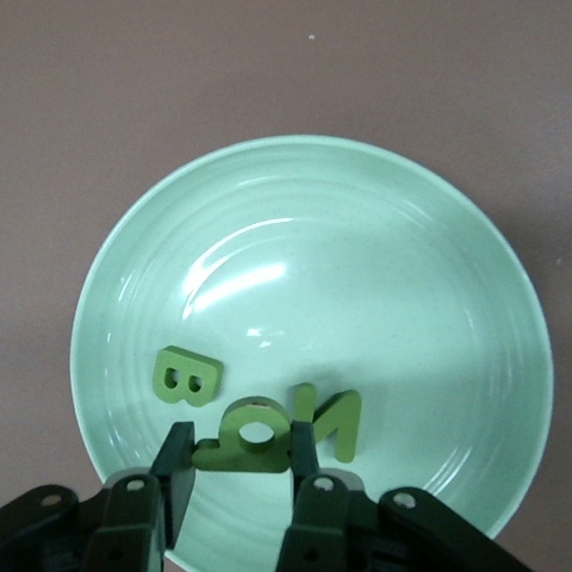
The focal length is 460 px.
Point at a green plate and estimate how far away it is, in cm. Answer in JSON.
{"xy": [298, 259], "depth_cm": 20.7}
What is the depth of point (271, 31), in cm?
20.7
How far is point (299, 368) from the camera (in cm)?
21.1
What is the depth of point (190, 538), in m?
0.212
